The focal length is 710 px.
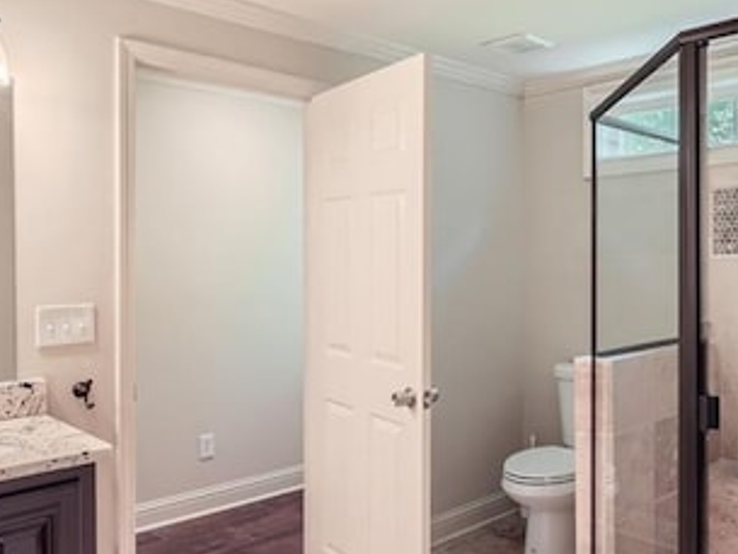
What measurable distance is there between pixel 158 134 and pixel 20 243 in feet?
5.04

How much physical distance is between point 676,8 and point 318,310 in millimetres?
1858

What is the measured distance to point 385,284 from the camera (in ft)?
8.23

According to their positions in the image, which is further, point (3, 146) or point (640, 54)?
point (640, 54)

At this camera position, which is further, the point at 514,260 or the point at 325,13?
the point at 514,260

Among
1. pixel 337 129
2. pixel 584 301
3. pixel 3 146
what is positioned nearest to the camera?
pixel 3 146

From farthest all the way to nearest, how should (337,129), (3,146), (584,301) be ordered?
1. (584,301)
2. (337,129)
3. (3,146)

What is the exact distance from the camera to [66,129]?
2378 millimetres

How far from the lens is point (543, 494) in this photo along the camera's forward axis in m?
2.97

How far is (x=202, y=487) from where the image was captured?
3.90 metres

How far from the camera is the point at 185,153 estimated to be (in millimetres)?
3797

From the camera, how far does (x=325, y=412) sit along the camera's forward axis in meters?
2.89

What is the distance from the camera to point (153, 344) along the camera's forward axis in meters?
3.73

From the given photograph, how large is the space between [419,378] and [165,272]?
75.4 inches

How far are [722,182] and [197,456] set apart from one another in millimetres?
2952

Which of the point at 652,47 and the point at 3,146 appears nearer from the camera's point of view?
the point at 3,146

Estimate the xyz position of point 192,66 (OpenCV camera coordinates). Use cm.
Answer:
(-65, -78, 263)

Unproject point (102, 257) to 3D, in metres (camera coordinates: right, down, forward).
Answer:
(-0.90, -0.07, 2.47)

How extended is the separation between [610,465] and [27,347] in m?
2.04

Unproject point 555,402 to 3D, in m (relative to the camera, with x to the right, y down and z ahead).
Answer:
(0.99, 0.66, 3.70)

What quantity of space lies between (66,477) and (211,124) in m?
2.42

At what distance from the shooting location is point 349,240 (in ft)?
8.87

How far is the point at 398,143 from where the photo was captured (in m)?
2.43
